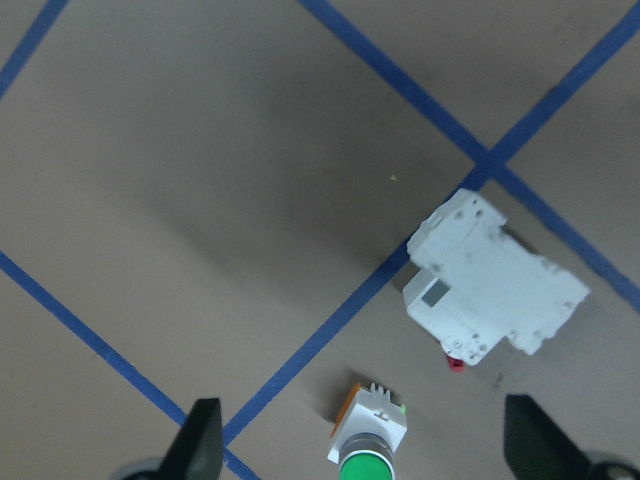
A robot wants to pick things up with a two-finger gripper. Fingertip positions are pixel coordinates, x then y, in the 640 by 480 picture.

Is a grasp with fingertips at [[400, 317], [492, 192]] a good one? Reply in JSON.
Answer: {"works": true}

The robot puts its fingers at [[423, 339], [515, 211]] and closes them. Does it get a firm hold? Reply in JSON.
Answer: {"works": true}

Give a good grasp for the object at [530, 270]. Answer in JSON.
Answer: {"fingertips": [[401, 319], [540, 231]]}

